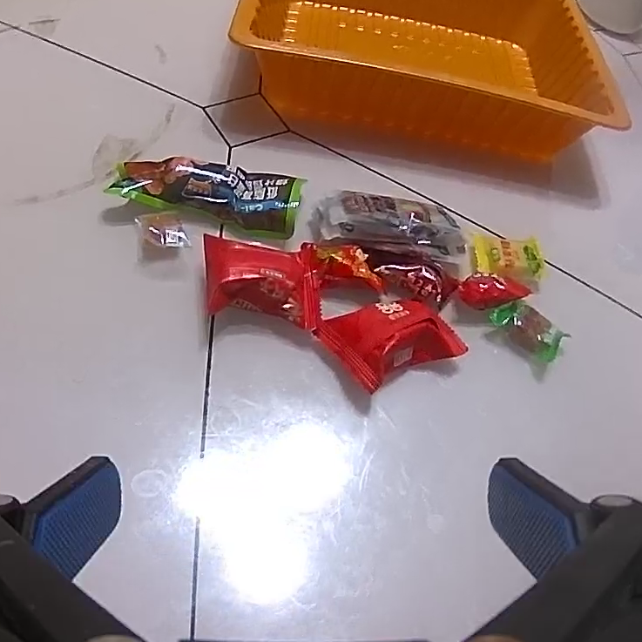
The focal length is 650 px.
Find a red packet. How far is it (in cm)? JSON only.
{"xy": [372, 341], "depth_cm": 32.0}
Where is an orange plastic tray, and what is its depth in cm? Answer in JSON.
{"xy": [435, 45], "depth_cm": 52.6}
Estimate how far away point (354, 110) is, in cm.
43.9
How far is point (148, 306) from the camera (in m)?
0.344
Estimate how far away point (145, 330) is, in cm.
33.5
